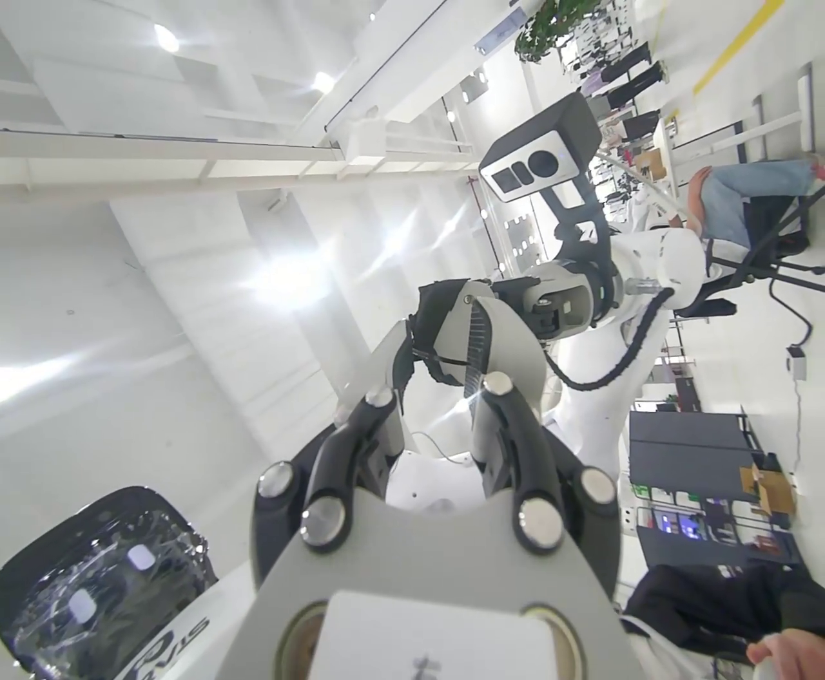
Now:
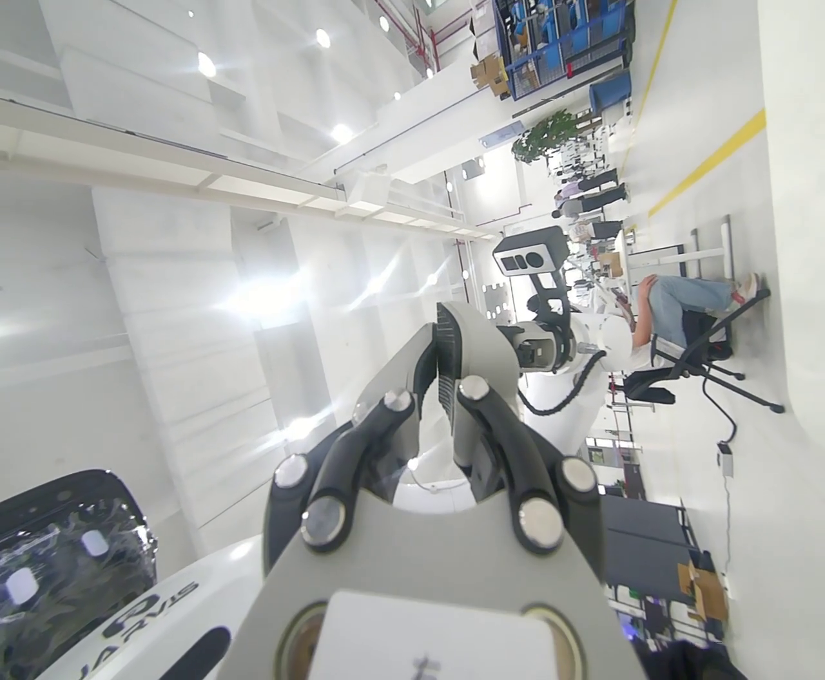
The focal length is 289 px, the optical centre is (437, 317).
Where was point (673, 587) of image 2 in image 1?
[735, 488]
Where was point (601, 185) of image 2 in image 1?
[630, 70]
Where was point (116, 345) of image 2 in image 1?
[179, 344]
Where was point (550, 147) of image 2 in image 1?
[561, 34]
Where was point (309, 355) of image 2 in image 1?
[346, 325]
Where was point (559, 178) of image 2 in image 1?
[577, 72]
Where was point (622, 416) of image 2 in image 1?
[671, 332]
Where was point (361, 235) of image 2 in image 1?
[368, 194]
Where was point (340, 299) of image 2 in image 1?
[362, 264]
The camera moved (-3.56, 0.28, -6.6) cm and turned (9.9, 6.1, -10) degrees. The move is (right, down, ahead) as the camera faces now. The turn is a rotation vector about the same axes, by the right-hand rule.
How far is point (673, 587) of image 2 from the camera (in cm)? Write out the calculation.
In image 1: (735, 488)
Lens distortion: small
With the camera's turn undone = (735, 488) rotated by (-9.9, -6.1, 10) degrees = (674, 593)
Disparity in y = 593 - 587 = 6 px, too small to triangulate
Estimated depth ~ 347.2 cm
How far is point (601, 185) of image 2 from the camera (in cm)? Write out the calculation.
In image 1: (630, 70)
Lens distortion: small
With the camera's turn undone = (630, 70) rotated by (-9.9, -6.1, 10) degrees = (600, 185)
Disparity in x = 600 - 601 = -1 px, too small to triangulate
Estimated depth ~ 576.4 cm
